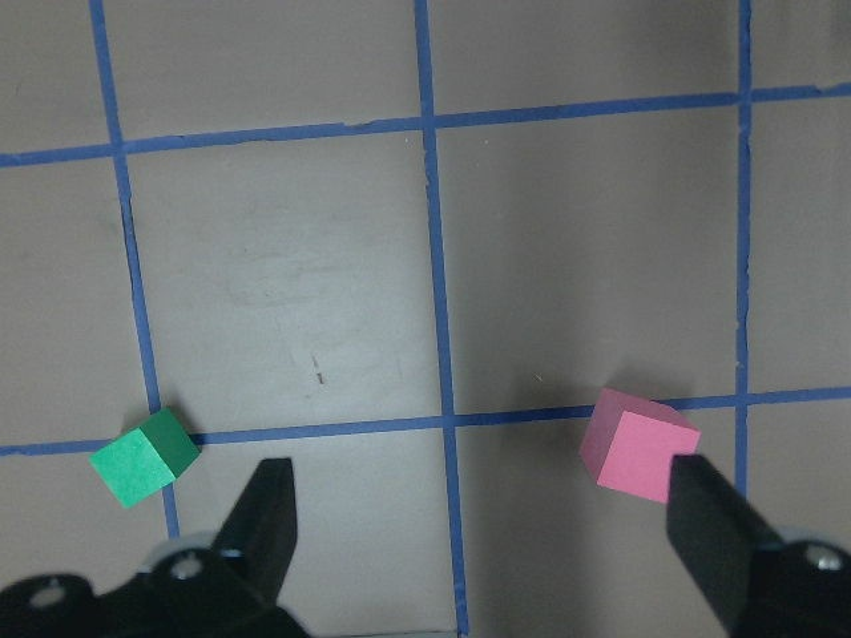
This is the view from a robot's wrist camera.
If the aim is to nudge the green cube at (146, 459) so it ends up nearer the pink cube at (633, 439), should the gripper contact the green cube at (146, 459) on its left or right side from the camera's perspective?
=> Left.
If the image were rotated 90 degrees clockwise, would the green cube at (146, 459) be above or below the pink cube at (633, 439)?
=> Above.
